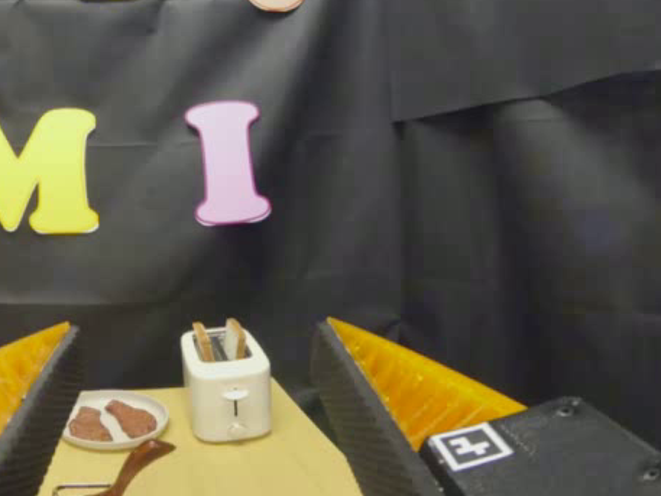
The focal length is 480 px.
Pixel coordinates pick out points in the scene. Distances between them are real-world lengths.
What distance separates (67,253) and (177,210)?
0.877 ft

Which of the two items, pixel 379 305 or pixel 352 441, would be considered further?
pixel 379 305

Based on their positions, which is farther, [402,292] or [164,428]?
[402,292]

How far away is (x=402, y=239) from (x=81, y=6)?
101.7cm

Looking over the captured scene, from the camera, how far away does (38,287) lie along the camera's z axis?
84.0 centimetres

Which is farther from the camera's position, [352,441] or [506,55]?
[506,55]

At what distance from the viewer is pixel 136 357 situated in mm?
970

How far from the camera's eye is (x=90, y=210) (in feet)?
2.889

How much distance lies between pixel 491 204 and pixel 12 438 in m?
0.950

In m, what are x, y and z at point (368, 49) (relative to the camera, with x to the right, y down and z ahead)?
(0.121, -0.557, 1.076)

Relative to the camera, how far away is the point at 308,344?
46.13 inches

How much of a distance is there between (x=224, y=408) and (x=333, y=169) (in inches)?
26.90

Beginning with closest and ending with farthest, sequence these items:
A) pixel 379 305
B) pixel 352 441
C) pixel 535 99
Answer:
pixel 352 441, pixel 535 99, pixel 379 305

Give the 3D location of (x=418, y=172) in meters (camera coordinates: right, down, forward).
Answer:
(0.220, -0.195, 1.099)

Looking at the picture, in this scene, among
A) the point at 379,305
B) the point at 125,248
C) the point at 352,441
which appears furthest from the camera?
the point at 379,305

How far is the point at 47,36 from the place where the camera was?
2.515 ft

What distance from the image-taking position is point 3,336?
0.811 meters

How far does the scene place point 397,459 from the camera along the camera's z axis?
3.57 inches

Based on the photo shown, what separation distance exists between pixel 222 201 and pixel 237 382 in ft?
1.627

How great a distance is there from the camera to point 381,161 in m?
1.129

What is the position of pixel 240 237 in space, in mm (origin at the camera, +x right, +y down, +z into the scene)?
(-204, -25, 1042)

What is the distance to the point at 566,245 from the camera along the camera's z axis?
781mm

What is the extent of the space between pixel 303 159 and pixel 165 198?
34.5 centimetres
